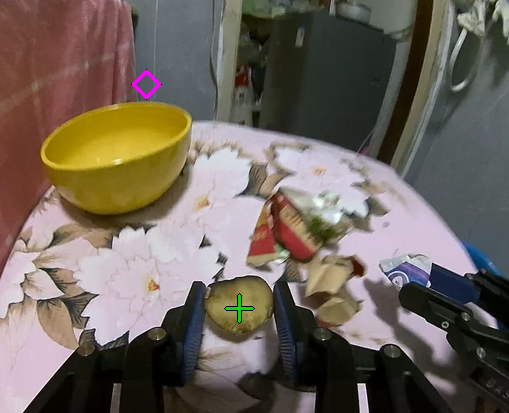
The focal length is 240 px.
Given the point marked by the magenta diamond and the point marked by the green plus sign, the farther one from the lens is the point marked by the magenta diamond.
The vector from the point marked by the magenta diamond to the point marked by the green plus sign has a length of 23 in.
